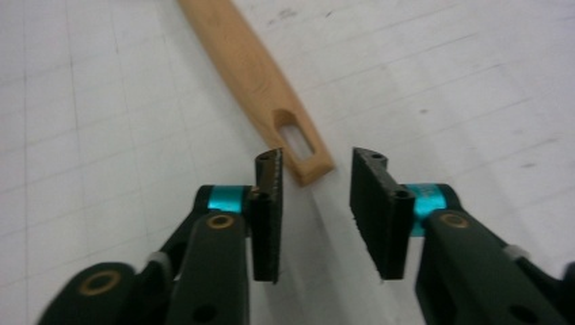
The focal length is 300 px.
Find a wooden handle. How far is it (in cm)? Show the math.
Location: (244, 64)
Edges: (236, 97), (278, 70)
Size in the image = √((278 - 236)² + (97 - 70)²) = 50 px
True size ≈ 2.1 cm
Depth = focal length × true size / size in the image = 300 × 2.1 / 50 = 12.6 cm
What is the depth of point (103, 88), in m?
0.143
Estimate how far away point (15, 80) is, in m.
0.148
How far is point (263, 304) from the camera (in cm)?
10.3
